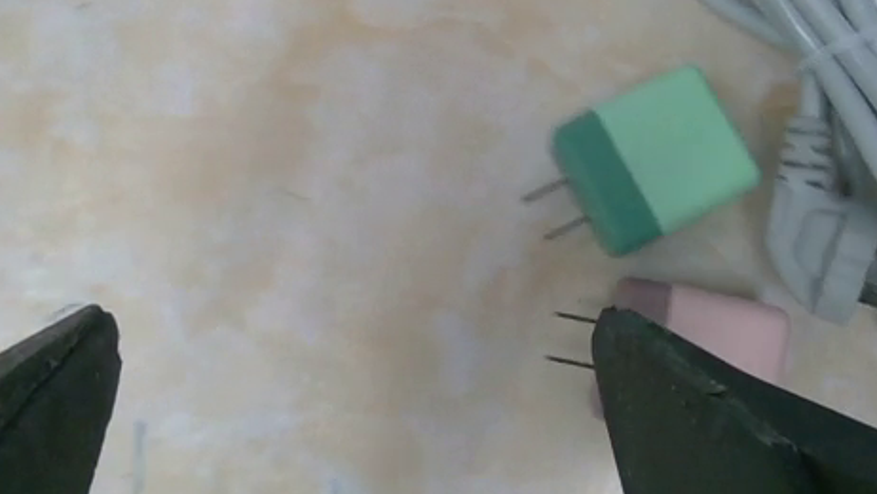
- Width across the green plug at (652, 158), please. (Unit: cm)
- 4.8 cm
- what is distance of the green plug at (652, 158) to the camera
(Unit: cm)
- 22.9 cm
